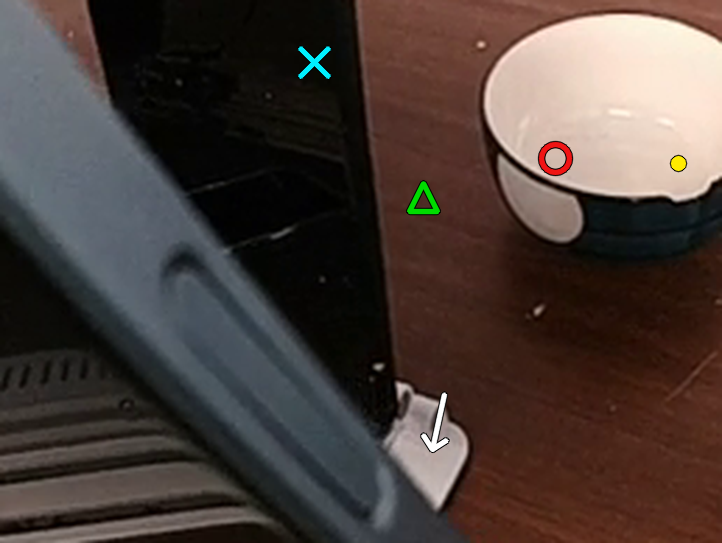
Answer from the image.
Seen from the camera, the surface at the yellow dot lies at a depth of 15 inches.
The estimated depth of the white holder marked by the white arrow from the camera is 13 inches.
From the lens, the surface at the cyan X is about 7 inches away.
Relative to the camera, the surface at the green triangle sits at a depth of 17 inches.
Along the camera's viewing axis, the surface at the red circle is 15 inches out.
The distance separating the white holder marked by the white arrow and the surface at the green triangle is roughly 5 inches.
